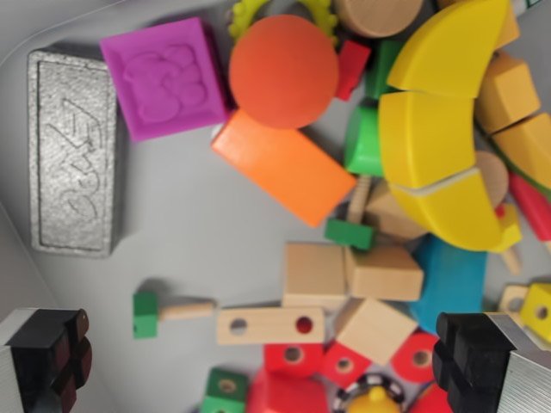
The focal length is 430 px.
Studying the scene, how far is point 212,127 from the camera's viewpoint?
0.293 meters

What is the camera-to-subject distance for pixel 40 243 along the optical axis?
28.5cm

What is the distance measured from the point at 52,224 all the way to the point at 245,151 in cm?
13.4

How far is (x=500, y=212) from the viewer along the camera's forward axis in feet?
0.935

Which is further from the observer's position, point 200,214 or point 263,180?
point 200,214

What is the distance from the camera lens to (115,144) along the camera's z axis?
0.891 ft

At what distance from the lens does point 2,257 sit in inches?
10.82

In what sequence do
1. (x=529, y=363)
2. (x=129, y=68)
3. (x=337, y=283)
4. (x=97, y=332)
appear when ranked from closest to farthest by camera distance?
1. (x=529, y=363)
2. (x=129, y=68)
3. (x=337, y=283)
4. (x=97, y=332)

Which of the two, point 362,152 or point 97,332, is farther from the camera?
point 97,332

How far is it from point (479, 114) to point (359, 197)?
0.092m

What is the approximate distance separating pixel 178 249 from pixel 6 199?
11.6 cm

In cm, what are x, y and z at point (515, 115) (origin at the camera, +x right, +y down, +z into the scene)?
(13.4, -5.3, 25.3)

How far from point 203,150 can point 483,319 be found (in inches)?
8.97

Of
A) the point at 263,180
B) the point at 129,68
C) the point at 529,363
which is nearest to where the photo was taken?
the point at 529,363

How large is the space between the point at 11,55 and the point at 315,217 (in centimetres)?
21.3

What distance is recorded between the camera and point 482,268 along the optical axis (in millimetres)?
315

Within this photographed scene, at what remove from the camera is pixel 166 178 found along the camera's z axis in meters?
0.303

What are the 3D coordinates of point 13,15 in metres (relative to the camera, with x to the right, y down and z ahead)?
(-0.136, -0.097, 0.221)

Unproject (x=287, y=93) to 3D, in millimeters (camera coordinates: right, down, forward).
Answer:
(2, -59, 224)

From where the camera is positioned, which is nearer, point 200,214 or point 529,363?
point 529,363

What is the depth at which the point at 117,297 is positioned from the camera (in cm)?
33.0

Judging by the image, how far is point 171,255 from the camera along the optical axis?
32.2 cm

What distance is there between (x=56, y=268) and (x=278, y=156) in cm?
17.7
